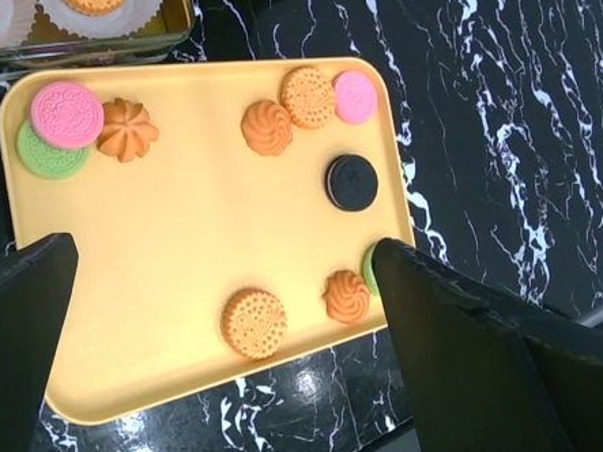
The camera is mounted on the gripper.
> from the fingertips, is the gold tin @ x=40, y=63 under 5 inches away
Nope
